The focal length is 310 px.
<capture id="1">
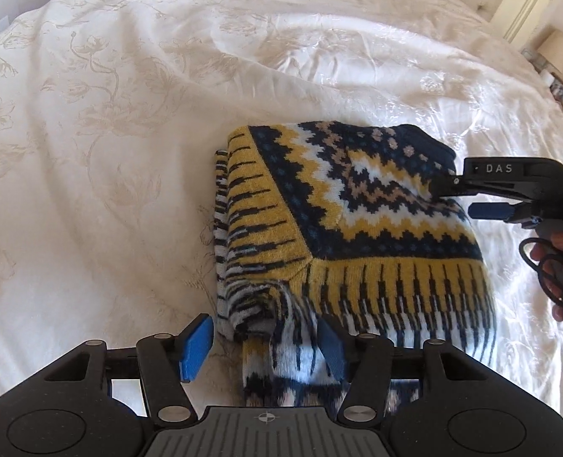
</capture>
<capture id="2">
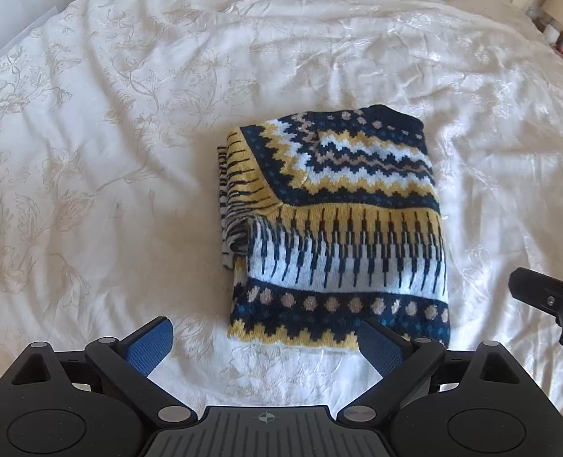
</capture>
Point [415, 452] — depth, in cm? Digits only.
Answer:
4.5
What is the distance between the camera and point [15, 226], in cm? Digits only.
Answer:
25.7
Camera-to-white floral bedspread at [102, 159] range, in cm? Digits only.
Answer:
30.0
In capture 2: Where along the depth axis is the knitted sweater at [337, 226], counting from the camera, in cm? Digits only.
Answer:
27.1
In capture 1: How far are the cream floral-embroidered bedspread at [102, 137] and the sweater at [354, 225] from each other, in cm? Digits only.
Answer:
21.9
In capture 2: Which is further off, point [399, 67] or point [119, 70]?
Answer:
point [399, 67]
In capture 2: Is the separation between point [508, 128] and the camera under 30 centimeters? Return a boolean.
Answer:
false
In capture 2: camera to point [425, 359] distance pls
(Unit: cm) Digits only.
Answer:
8.0
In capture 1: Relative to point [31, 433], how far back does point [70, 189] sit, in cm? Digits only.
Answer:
15.3
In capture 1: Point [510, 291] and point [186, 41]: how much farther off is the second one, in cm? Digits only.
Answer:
8.0
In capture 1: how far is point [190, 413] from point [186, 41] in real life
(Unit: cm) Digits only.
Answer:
41.7
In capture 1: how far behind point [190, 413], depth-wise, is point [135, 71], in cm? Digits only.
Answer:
22.9
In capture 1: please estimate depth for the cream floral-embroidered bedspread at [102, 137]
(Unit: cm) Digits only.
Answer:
23.3
